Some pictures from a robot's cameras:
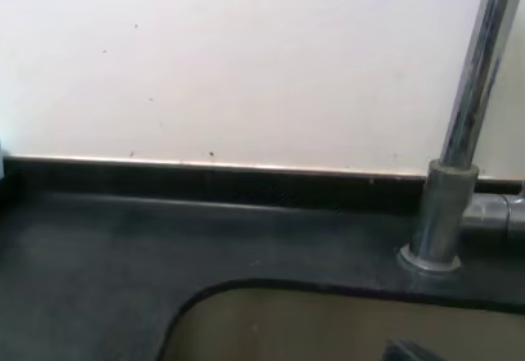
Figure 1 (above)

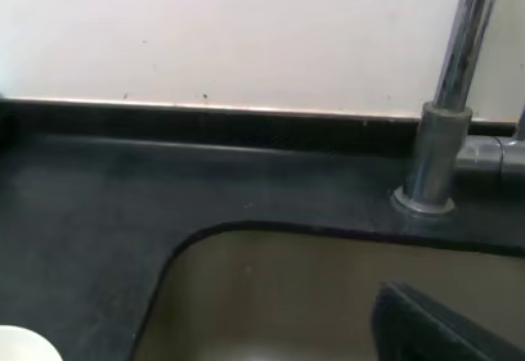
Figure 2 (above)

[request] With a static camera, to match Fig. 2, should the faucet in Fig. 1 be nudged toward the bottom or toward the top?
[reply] Toward the top.
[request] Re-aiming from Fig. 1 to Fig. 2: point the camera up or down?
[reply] Down.
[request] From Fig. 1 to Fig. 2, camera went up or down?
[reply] Down.
